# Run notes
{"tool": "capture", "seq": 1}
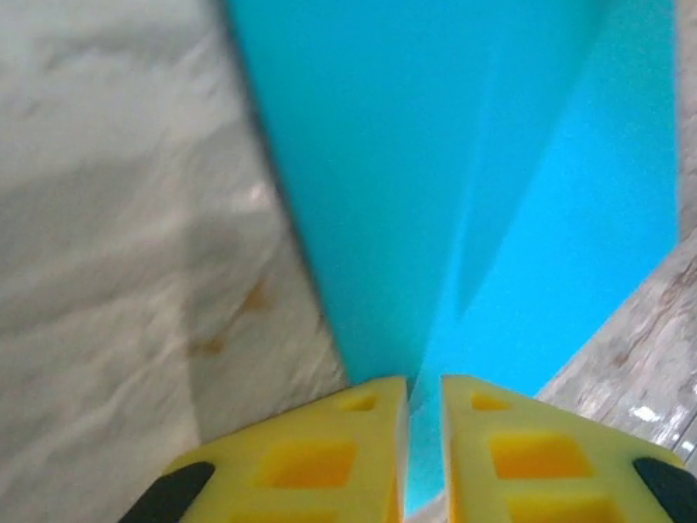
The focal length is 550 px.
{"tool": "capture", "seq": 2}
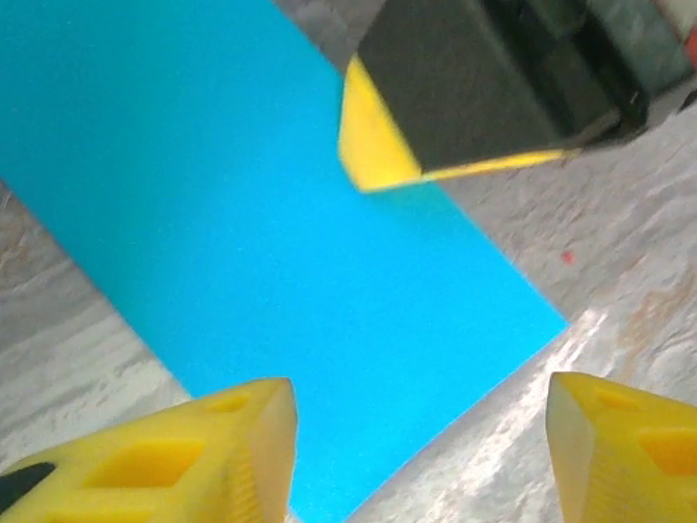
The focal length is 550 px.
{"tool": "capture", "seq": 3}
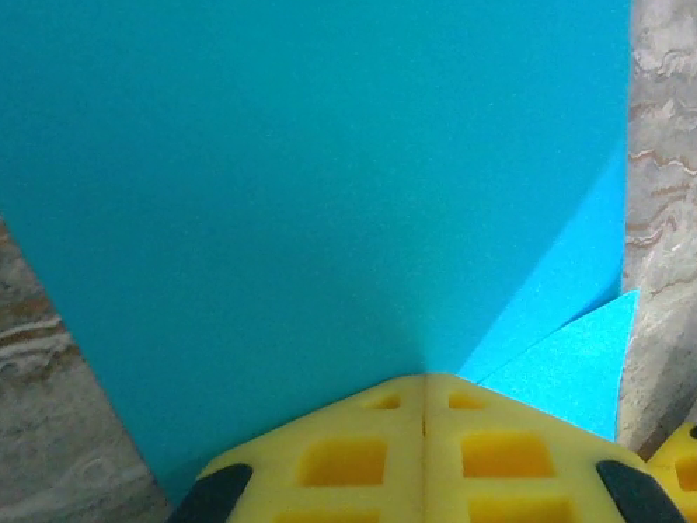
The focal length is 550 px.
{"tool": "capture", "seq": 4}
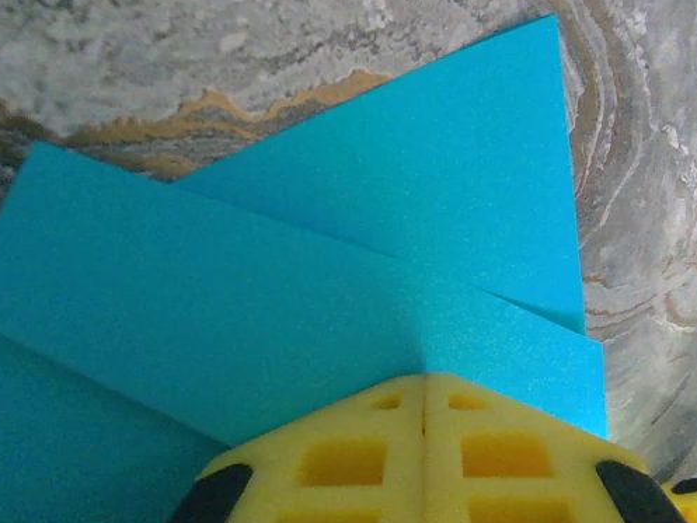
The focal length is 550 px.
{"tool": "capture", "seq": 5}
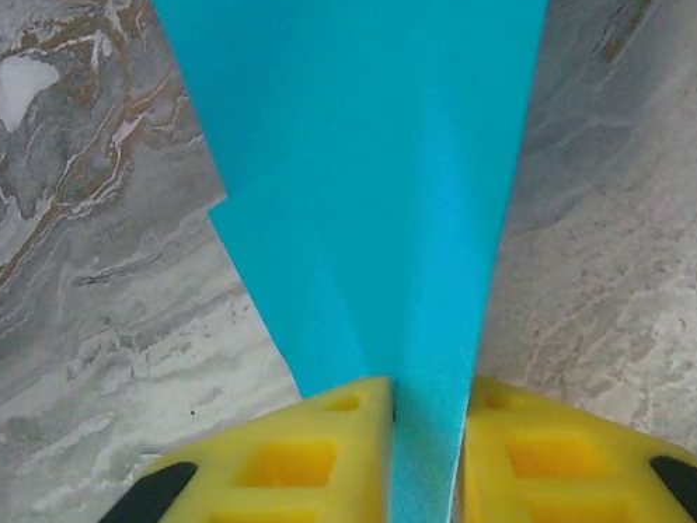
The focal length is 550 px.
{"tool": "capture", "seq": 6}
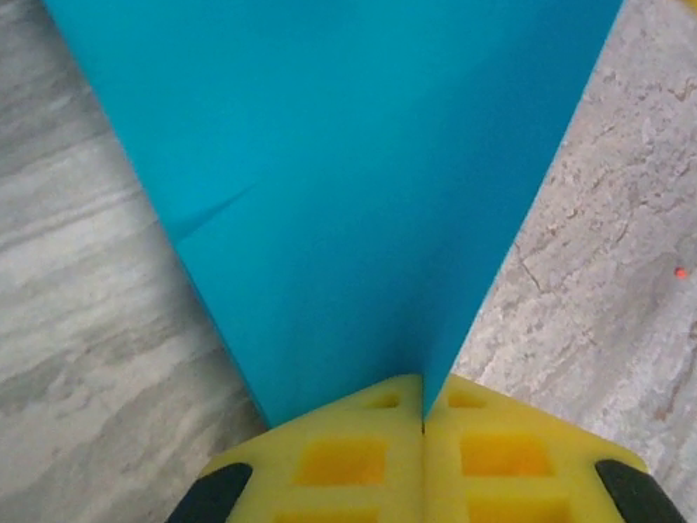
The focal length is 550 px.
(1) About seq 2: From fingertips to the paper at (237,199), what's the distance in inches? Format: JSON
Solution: {"result_in": 4.1}
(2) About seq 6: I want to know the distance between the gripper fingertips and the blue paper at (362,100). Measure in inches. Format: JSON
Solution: {"result_in": 2.0}
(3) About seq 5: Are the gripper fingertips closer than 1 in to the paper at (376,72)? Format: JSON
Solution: {"result": false}
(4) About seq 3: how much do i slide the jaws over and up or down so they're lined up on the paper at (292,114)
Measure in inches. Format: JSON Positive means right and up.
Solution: {"right_in": -0.6, "up_in": 2.1}
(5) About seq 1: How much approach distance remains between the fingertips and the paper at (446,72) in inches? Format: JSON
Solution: {"result_in": 0.5}
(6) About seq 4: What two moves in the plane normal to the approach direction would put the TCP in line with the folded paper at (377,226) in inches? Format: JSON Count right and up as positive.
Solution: {"right_in": -0.2, "up_in": 1.4}
